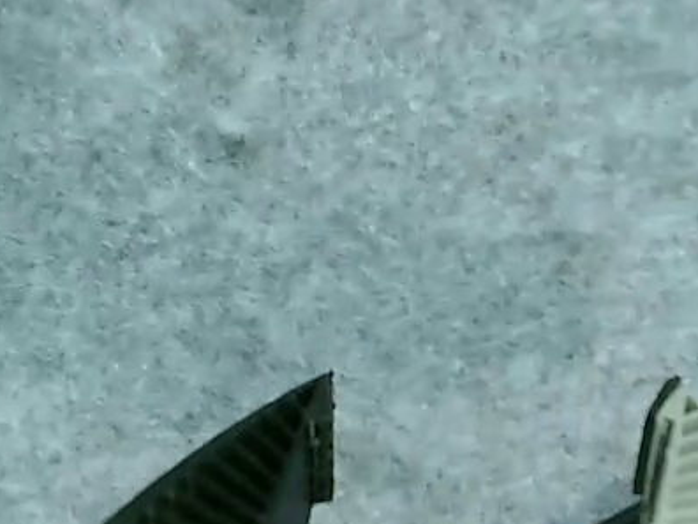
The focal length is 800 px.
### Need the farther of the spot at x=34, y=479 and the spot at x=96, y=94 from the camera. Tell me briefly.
Farther: the spot at x=34, y=479

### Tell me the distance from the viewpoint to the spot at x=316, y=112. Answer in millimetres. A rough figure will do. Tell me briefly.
128 millimeters, roughly.

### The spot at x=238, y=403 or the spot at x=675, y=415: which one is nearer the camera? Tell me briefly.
The spot at x=675, y=415 is nearer.

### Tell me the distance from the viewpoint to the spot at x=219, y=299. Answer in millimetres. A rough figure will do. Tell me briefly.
Around 138 millimeters.

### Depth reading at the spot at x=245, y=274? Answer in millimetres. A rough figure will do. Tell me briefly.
I'd estimate 136 millimeters.

